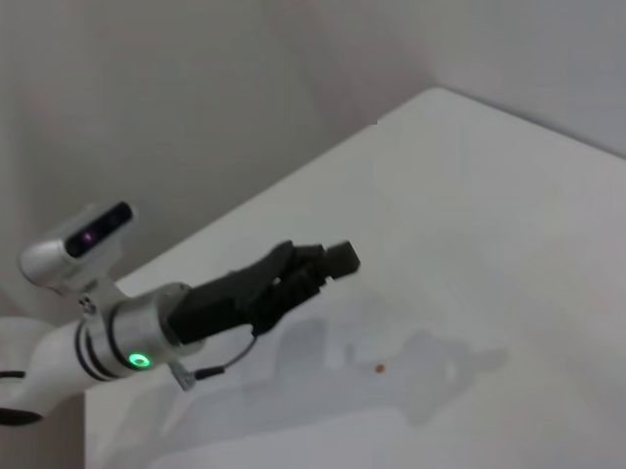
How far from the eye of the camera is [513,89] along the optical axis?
0.751 metres

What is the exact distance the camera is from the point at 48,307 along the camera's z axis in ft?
4.118

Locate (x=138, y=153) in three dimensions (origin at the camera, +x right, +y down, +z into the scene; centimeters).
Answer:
(-33.7, -15.6, 116.6)

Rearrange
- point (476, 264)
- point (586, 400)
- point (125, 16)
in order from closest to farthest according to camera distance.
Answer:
point (586, 400) < point (476, 264) < point (125, 16)

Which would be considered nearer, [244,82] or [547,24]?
[547,24]

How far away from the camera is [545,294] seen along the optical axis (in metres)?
0.544

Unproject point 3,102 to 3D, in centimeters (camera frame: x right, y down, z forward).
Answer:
(-53.8, -23.0, 106.1)

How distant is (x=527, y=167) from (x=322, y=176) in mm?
300

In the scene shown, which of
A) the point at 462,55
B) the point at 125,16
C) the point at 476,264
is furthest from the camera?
the point at 125,16

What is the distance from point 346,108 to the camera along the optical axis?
1.230 metres

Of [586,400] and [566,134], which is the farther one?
[566,134]

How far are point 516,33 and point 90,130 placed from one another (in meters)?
0.779

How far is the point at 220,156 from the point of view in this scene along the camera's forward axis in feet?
4.007

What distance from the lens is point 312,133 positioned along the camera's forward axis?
49.70 inches

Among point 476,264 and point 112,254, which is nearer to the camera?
point 112,254

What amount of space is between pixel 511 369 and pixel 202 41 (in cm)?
84.7

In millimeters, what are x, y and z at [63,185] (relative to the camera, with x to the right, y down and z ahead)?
(-474, -93, 1159)

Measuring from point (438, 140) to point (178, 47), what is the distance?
54.3cm

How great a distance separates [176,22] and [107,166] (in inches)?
11.88

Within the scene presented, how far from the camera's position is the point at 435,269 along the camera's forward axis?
2.061ft

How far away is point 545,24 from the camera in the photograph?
0.640 meters

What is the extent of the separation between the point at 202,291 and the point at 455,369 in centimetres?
23.4

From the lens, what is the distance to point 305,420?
1.825 ft
